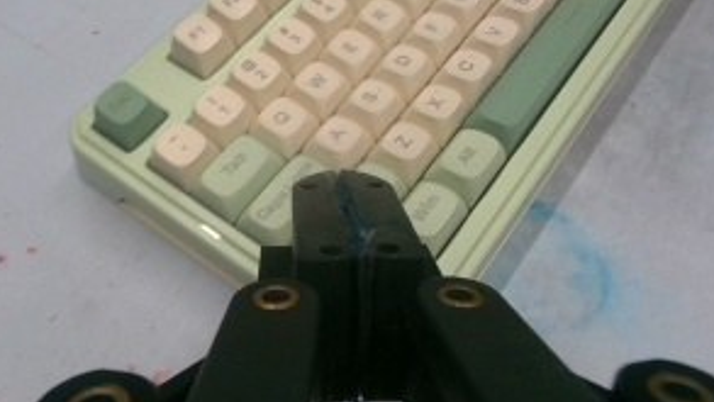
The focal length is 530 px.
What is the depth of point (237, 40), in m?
0.192
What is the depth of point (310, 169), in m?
0.163
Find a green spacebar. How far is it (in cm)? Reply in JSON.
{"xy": [505, 115], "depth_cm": 16.7}
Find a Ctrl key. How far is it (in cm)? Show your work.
Pixel: (127, 115)
Edges: (101, 97), (147, 134)
Apparent size = sqrt((147 - 101)^2 + (134 - 97)^2) = 59 px
Physical size: about 1.9 cm
Distance from the camera = focal length * physical size / apparent size = 530 * 1.9 / 59 = 17.1 cm
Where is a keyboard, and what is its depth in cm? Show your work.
Pixel: (415, 71)
Edges: (76, 121), (586, 121)
Apparent size = 586 - 76 = 510 px
Physical size: about 17.4 cm
Distance from the camera = focal length * physical size / apparent size = 530 * 17.4 / 510 = 18.1 cm
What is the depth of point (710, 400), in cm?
6.1
